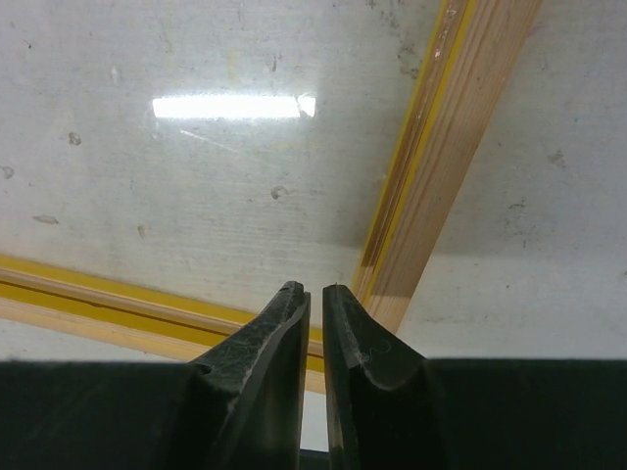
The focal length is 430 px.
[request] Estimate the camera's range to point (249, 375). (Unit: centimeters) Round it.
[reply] 6
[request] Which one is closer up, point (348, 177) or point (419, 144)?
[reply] point (419, 144)
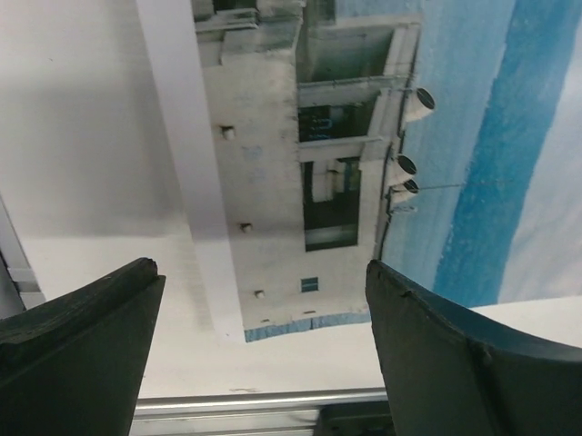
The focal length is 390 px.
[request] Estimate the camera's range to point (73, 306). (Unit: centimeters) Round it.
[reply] 9
